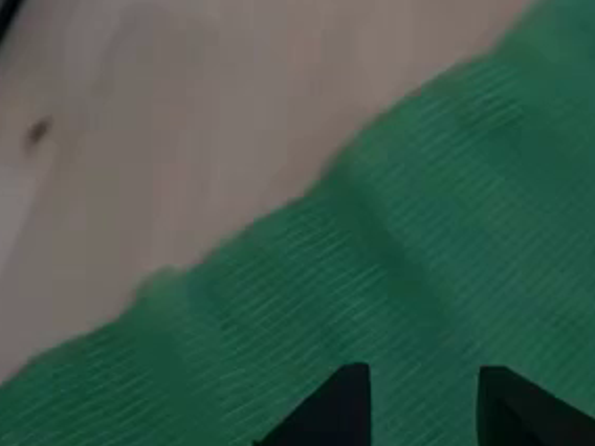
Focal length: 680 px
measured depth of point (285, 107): 200 millimetres.
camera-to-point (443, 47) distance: 206 millimetres.
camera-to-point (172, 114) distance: 202 millimetres.
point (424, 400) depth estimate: 161 millimetres.
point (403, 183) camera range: 179 millimetres.
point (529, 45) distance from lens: 201 millimetres.
